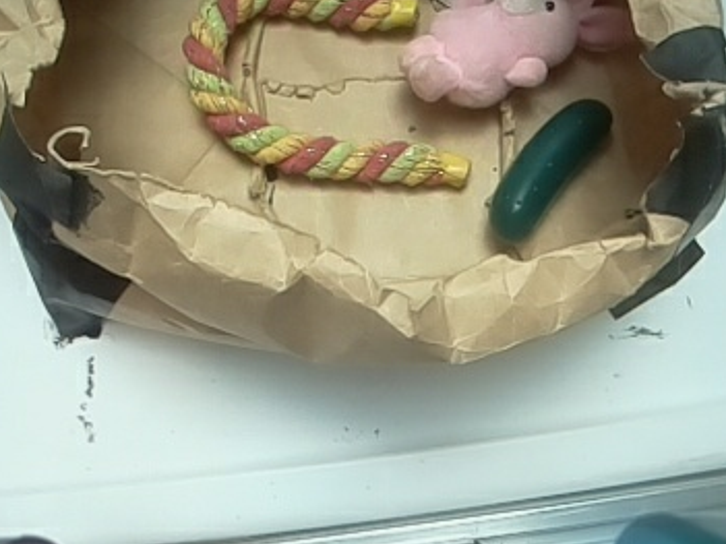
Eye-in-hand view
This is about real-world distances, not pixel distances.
distance the spot at (565, 458) to the spot at (207, 243): 7.1 inches
which nearer the spot at (226, 520) vs the spot at (232, 303): the spot at (232, 303)
the spot at (712, 87) distance from viewpoint: 7.6 inches
measured depth of the spot at (207, 243): 7.0 inches
